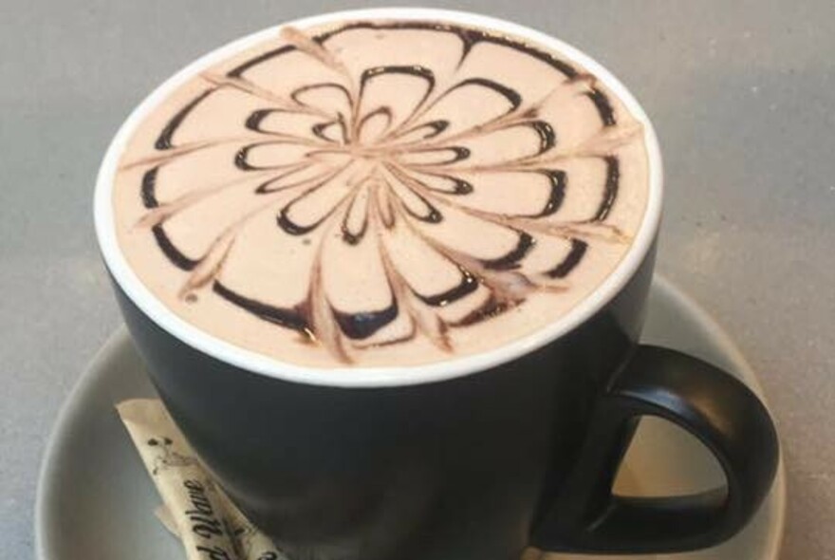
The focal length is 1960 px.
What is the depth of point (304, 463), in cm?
31.7
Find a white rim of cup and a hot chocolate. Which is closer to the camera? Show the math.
White rim of cup: at (374, 373), depth ≈ 29.9 cm
Hot chocolate: at (382, 195), depth ≈ 33.0 cm
Comparison: 29.9 < 33.0
Closer to the camera: white rim of cup
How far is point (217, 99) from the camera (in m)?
0.354
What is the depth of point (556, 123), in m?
0.342
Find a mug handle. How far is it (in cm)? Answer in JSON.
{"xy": [672, 514], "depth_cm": 33.7}
